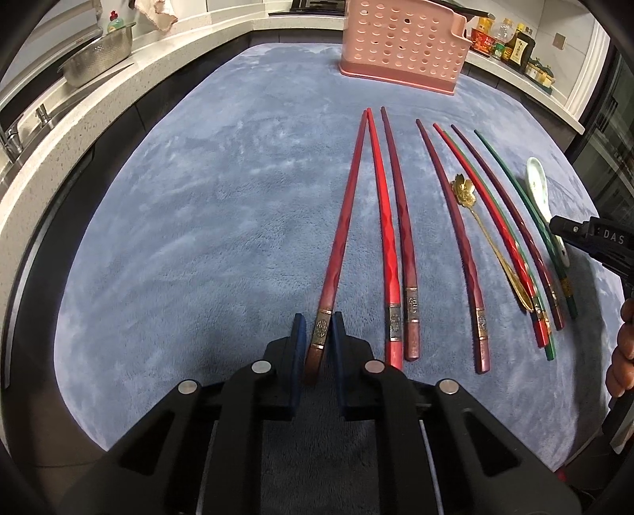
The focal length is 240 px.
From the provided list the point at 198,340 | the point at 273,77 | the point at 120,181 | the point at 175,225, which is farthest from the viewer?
the point at 273,77

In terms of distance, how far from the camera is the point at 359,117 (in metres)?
0.213

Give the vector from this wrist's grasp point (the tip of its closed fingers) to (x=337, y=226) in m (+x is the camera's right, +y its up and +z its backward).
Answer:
(0.012, 0.054, -0.019)

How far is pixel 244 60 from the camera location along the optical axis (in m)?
0.310

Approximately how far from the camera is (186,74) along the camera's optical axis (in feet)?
0.996

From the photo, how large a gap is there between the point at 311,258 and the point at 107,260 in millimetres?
155

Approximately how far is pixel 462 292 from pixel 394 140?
0.144 m

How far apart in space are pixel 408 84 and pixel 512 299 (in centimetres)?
31.4

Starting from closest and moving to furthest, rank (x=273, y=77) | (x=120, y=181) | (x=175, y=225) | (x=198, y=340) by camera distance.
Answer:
(x=198, y=340) → (x=175, y=225) → (x=120, y=181) → (x=273, y=77)

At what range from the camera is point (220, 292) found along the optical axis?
0.128 m

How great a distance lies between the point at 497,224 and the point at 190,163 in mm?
261

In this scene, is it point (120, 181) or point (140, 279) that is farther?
point (120, 181)

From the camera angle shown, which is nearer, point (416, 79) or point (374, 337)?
point (374, 337)

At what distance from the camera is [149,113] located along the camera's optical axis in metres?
0.262

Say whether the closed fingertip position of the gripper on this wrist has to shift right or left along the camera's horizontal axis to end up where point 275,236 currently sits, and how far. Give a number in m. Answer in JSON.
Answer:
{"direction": "left", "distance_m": 0.025}

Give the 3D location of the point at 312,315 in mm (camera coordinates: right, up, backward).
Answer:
(-3, -30, -124)

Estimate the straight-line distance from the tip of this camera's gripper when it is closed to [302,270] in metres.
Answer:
0.029

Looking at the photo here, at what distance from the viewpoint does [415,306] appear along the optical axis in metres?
0.126

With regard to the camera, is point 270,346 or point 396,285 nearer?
point 270,346

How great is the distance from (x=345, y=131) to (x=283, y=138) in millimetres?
56

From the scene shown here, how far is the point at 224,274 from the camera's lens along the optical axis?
0.435 feet

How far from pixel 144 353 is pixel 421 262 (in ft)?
0.580

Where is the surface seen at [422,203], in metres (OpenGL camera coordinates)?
(0.076, 0.039, -0.162)

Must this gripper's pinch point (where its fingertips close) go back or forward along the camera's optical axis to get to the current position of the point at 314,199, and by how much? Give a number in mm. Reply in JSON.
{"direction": "forward", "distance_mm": 29}

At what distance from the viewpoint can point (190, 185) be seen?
0.164 metres

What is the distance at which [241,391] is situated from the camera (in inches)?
2.37

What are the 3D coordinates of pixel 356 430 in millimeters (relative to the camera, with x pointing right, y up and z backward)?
(19, -85, -97)
